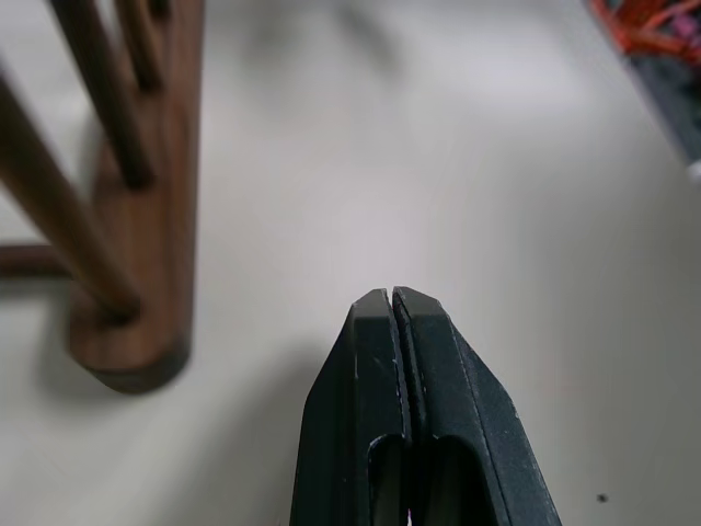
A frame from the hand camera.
Straight-line distance, pixel <359, 55> to pixel <135, 278> (centimeters)? Digits only.
Answer: 14.0
Straight-line distance, pixel <307, 82> to pixel <106, 484> (centimeters)? Digits only.
Answer: 14.9
Straight-line distance, pixel <118, 356> to pixel <195, 456> (centimeters)? Digits only.
Answer: 2.8
Tell me the distance from the viewpoint to pixel <118, 356>. Use centimeters. Digits only.
Answer: 9.2
